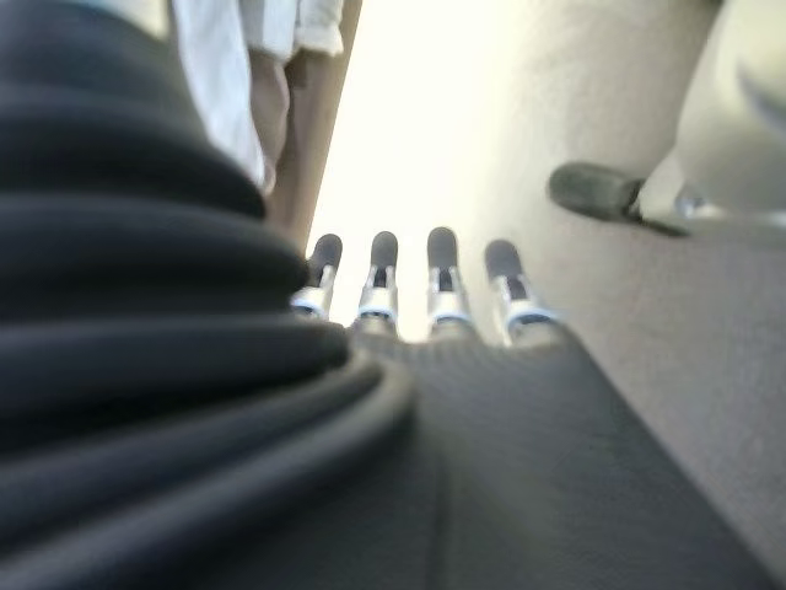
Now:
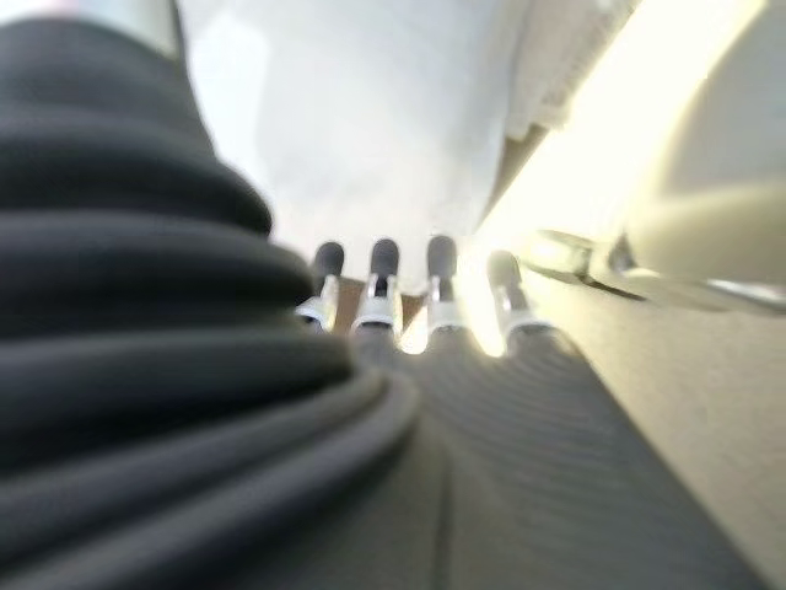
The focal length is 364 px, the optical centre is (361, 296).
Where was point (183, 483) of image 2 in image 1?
on the gripper
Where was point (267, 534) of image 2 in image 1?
on the gripper
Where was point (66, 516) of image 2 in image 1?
on the gripper
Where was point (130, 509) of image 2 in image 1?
on the gripper
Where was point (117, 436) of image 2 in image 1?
on the gripper
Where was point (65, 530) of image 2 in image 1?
on the gripper
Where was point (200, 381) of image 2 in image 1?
on the gripper
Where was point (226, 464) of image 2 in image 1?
on the gripper
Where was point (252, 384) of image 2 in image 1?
on the gripper
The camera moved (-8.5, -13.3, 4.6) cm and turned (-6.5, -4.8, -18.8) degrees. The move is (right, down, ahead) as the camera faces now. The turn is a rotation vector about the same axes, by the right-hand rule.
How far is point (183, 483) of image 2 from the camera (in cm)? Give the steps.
Match in image 1: it moves with the camera, so can't triangulate
Depth by eye ≈ 4.9 cm
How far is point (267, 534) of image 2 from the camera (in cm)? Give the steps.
Match in image 1: it moves with the camera, so can't triangulate
Depth by eye ≈ 4.7 cm
